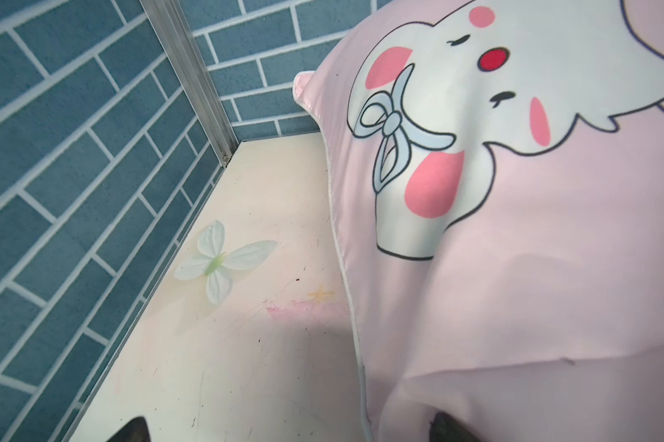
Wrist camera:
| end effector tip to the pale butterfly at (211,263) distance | 25.1 centimetres |
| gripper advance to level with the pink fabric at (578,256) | 1.6 centimetres |
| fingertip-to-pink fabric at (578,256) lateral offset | Right: 8.9 centimetres |
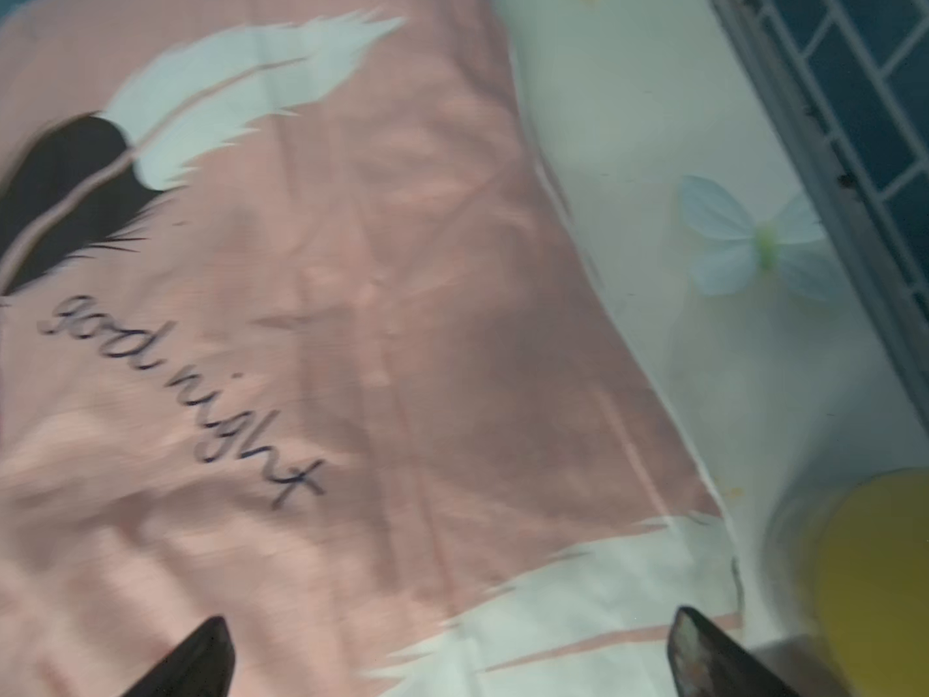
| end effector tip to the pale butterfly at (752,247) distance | 31.9 centimetres |
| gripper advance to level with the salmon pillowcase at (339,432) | 9.9 centimetres |
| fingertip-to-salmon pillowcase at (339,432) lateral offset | Left: 4.3 centimetres |
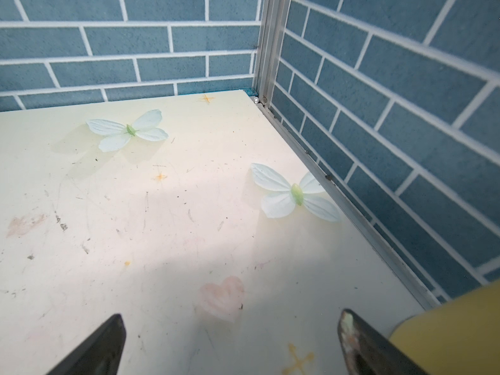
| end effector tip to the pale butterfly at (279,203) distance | 16.9 centimetres |
